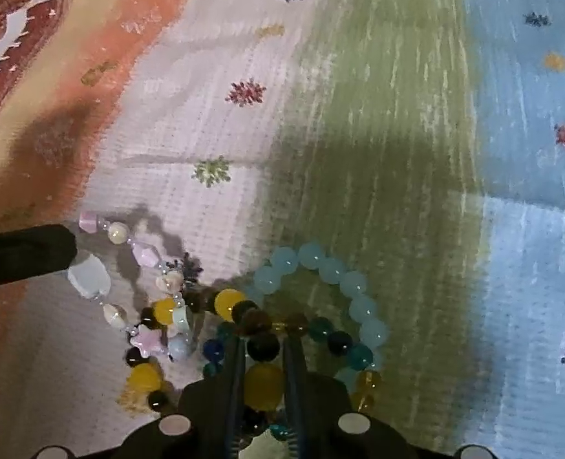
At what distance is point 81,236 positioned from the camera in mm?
205

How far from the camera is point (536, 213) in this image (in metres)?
0.162

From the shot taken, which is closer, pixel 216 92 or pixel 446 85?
pixel 446 85

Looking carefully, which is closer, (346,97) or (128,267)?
(128,267)

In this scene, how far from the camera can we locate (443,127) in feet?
0.634

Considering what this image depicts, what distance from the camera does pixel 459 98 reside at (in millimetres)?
200

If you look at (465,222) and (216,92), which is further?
(216,92)

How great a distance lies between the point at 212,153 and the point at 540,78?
0.206 meters

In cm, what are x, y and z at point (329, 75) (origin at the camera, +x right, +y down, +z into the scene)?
(2.8, -9.1, 22.3)

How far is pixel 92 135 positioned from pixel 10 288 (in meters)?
0.114

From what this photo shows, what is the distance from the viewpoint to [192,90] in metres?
0.238

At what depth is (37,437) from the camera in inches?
6.01

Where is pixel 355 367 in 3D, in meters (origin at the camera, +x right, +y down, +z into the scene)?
(0.028, 0.051, 0.141)

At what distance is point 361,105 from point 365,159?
1.48 inches

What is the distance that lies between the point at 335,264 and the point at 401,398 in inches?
2.47

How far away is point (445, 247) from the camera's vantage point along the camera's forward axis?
165mm

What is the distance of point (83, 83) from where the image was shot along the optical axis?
0.892ft

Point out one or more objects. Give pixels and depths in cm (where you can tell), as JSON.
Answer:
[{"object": "striped cloth", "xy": [395, 94], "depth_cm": 20.8}, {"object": "dark bracelet", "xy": [258, 344]}]
